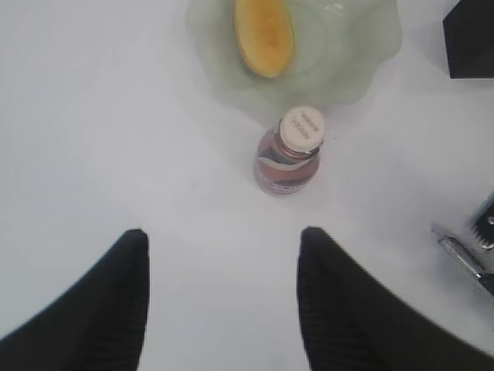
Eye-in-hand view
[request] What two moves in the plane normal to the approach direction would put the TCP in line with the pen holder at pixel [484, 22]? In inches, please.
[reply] 9.8 inches to the right / 0.6 inches up
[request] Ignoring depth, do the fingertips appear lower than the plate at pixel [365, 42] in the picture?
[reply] Yes
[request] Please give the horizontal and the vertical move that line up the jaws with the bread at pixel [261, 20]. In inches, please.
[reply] 1.6 inches to the right / 0.6 inches up
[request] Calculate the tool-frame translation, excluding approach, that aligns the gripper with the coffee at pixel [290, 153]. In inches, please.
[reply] 2.1 inches to the right / 2.5 inches down
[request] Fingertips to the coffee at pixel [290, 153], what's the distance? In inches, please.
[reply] 9.4 inches
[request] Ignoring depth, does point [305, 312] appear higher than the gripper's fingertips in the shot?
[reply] No
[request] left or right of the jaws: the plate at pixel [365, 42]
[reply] Right
